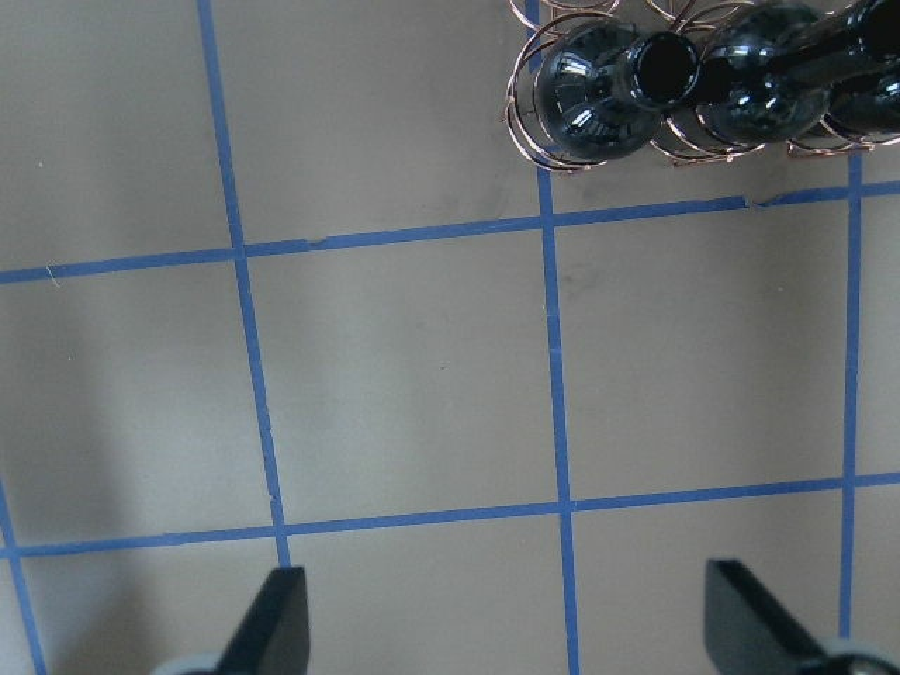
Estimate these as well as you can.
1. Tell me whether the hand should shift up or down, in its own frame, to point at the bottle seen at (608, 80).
Up.
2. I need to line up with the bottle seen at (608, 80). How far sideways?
6.0 centimetres right.
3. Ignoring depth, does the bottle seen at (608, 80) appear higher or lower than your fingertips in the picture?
Higher.
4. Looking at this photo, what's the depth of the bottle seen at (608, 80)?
Roughly 30.6 centimetres.
